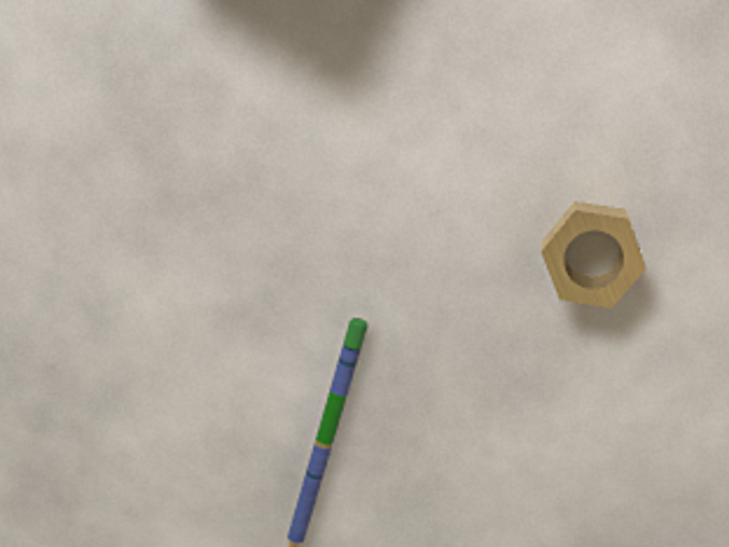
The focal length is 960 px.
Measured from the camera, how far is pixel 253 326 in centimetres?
37.6

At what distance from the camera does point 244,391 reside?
1.258ft

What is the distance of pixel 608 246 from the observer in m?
0.341

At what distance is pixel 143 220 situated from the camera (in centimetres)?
37.3

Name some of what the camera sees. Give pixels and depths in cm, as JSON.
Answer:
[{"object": "nut", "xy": [608, 281], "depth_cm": 33.1}, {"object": "pen", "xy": [325, 433], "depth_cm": 37.4}]

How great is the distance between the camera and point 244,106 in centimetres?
35.5
